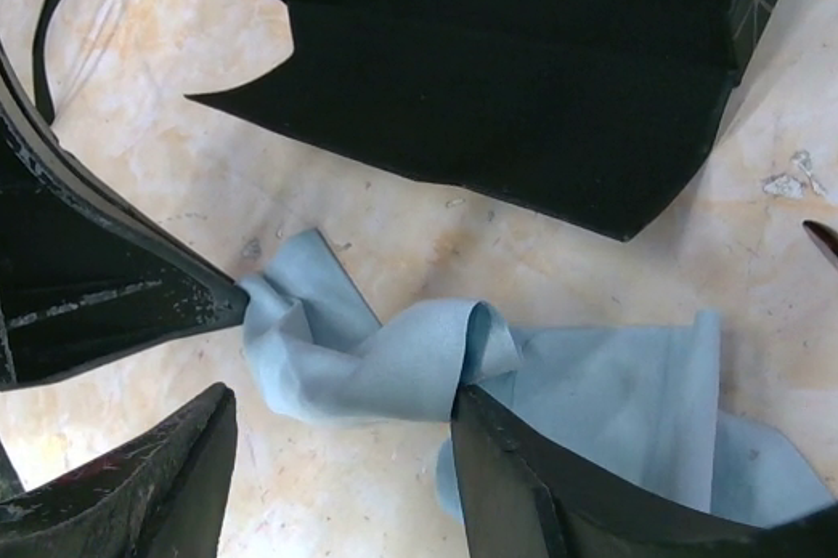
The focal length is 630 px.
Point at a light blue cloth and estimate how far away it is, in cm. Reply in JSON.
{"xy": [625, 395], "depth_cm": 15.4}
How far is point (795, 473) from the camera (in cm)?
13.5
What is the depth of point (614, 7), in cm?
17.4
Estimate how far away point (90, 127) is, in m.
0.323
